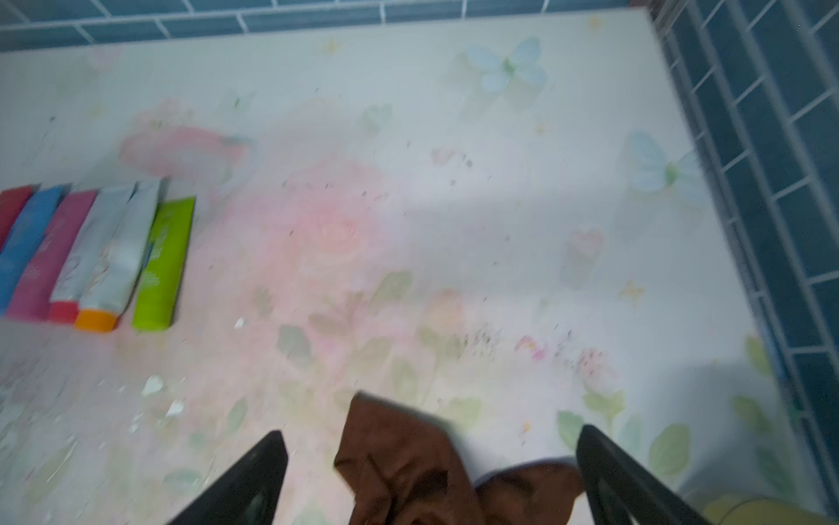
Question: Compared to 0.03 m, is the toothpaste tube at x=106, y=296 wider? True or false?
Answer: True

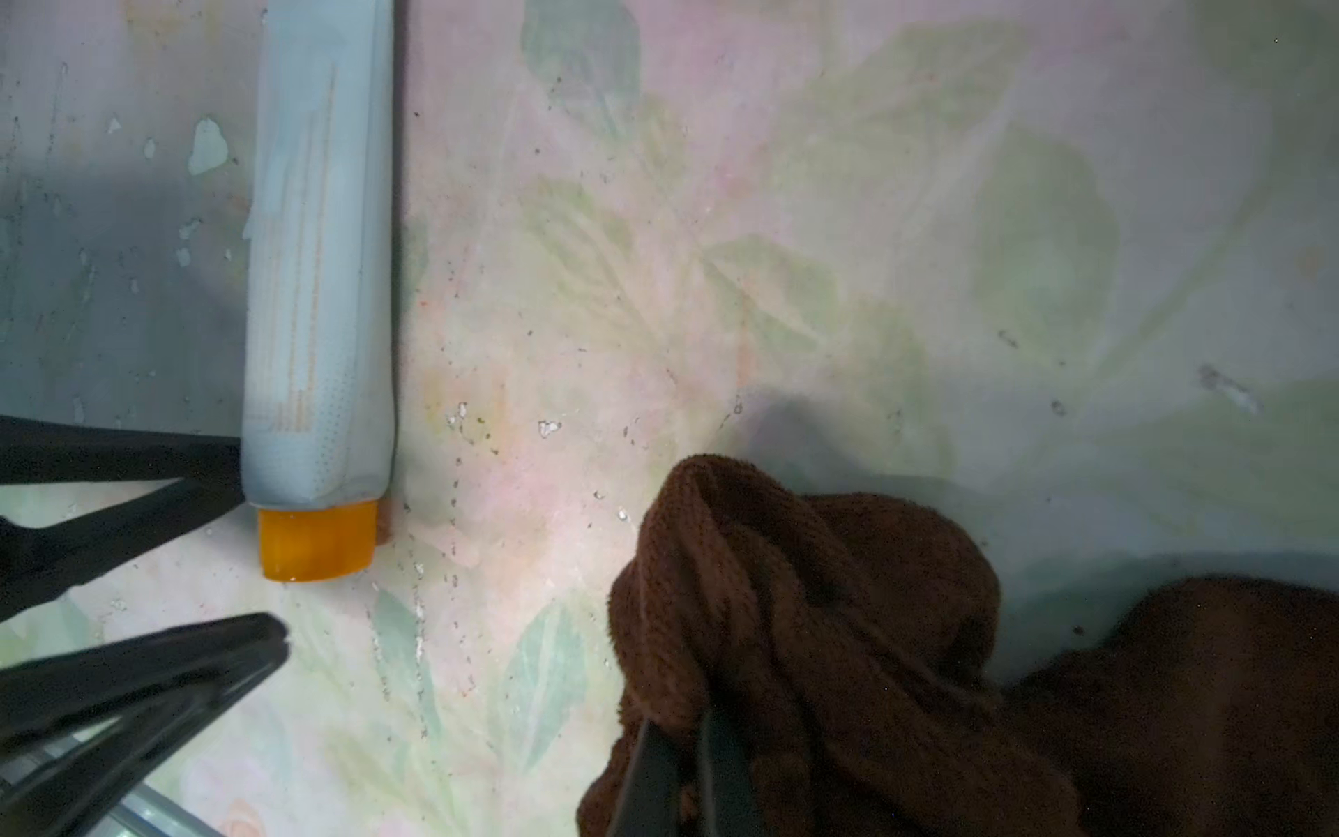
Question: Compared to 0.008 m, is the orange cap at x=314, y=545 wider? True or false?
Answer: True

